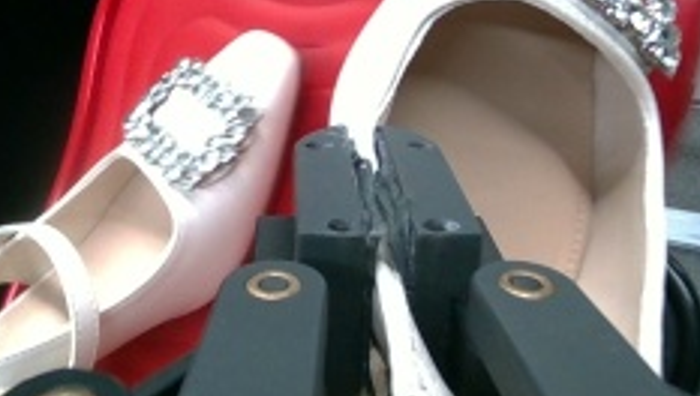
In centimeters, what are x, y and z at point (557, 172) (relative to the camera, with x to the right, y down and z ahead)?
(5.5, -0.7, 17.9)

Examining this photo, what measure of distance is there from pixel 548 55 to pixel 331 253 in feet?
0.377

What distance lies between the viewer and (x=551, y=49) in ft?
0.568

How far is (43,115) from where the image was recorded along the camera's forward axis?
1.311 meters

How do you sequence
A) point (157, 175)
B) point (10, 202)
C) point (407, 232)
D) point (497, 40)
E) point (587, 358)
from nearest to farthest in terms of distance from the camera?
point (587, 358), point (407, 232), point (497, 40), point (157, 175), point (10, 202)

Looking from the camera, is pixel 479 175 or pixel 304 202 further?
pixel 479 175

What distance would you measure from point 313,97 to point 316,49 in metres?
0.024

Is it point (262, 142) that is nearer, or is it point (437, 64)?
point (437, 64)

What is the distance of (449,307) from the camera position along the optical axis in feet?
0.282

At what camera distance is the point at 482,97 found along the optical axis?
0.178 m

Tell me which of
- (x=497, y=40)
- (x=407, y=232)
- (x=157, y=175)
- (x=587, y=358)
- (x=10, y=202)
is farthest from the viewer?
(x=10, y=202)

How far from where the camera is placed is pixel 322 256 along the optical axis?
8.3cm

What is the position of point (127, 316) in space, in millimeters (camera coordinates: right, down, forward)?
(-78, 41, 227)

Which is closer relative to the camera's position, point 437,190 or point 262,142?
point 437,190

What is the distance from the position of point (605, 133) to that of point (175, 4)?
0.226m

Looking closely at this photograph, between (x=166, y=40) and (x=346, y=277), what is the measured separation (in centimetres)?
26.5

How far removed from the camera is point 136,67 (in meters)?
0.323

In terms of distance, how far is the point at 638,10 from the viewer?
0.147 meters

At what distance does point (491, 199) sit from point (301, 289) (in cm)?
11.4

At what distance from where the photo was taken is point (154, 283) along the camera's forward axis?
0.226 m

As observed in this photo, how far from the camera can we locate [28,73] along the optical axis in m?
1.266

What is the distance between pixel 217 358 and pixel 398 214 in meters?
0.038

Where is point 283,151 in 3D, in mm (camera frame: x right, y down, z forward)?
(-25, -18, 243)
